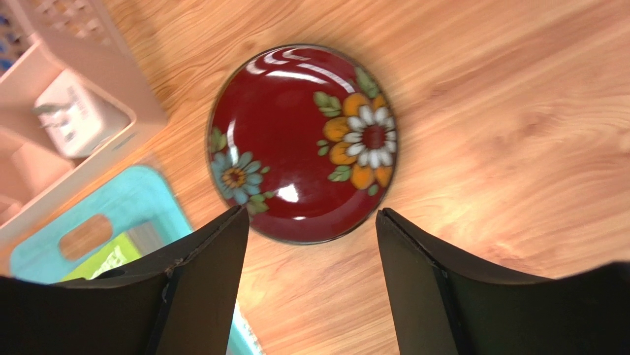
- the spot at pixel (145, 109) camera distance: 0.272 m
- the red plate at (299, 140) camera distance: 0.260 m
- the spot at pixel (53, 84) distance from lens: 0.247 m
- sensor-to-spot at pixel (438, 24) distance: 0.233 m
- depth of the spot at pixel (577, 171): 0.223 m
